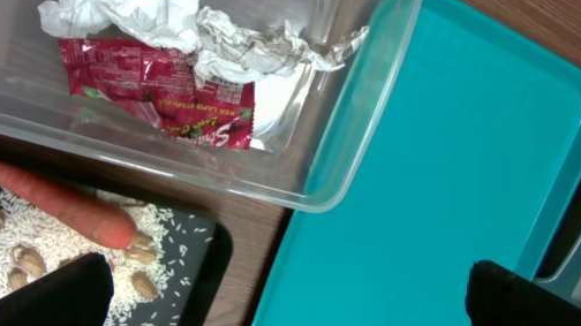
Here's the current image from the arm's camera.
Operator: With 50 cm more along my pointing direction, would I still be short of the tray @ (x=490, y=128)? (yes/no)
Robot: No
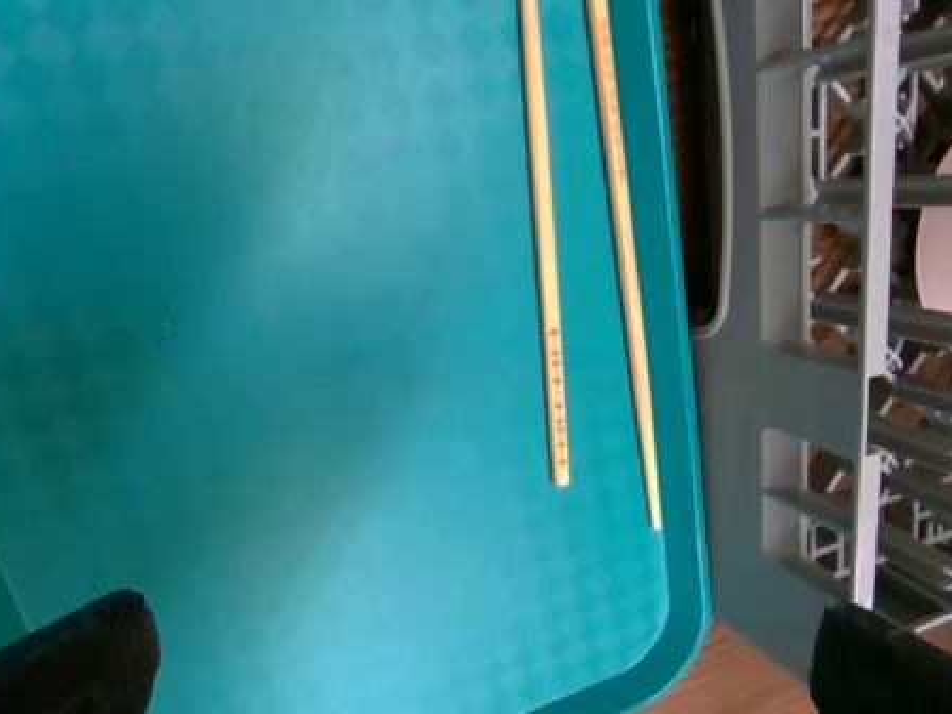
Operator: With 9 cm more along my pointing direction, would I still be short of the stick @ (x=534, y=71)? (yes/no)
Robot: Yes
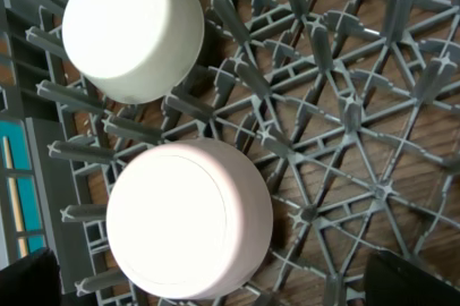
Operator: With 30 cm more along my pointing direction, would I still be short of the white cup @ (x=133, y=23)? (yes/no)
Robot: No
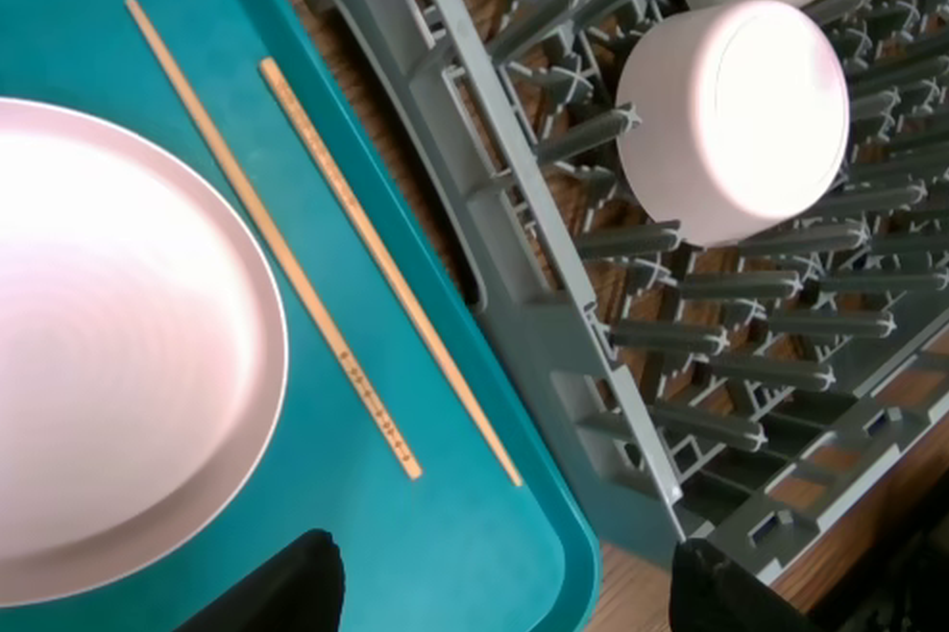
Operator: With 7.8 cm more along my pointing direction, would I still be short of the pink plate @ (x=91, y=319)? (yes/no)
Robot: Yes
